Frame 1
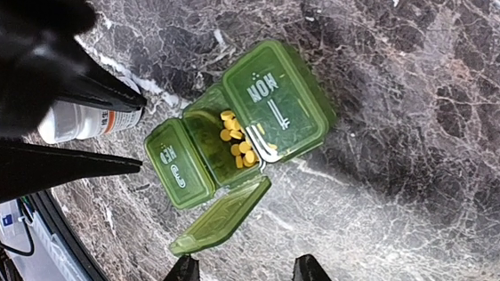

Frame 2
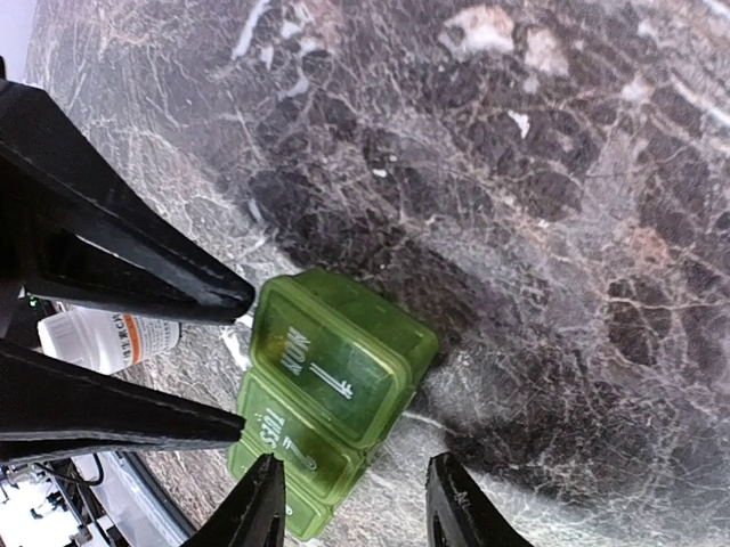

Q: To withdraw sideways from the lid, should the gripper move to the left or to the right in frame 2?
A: right
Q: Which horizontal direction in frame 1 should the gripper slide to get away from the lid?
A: right
